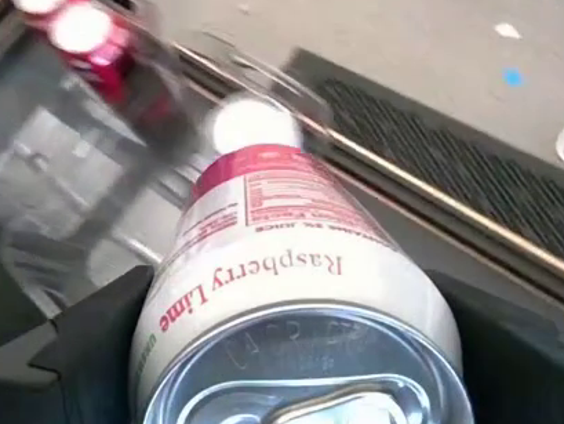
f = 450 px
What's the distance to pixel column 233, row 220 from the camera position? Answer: 3.7in.
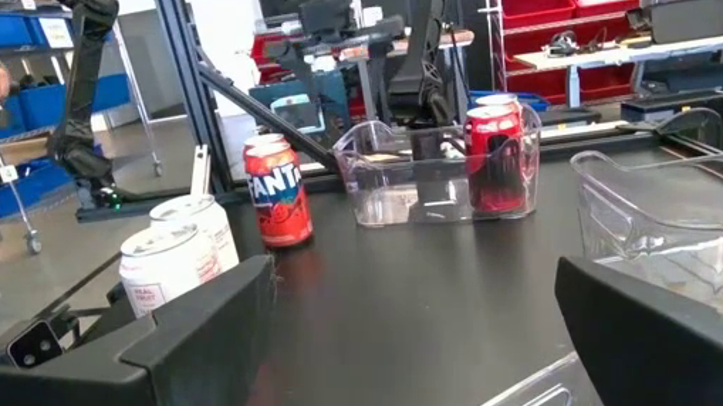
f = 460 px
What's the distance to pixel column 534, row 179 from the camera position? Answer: 21.5in.
